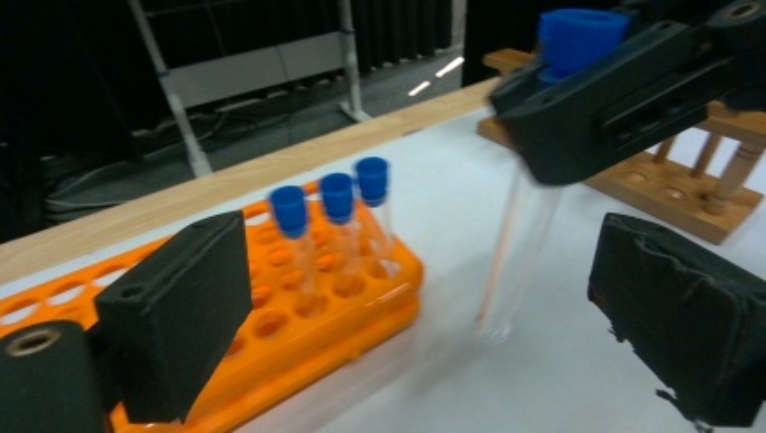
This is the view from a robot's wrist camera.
The way the orange rack at 291,347 must go, vertically in the frame, to land at the test tube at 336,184 is up.
In camera directions, the smooth blue plastic cap at 371,166 must be moved to the test tube at 336,184 by 1.5 cm to the left, 0.9 cm down and 1.0 cm back.
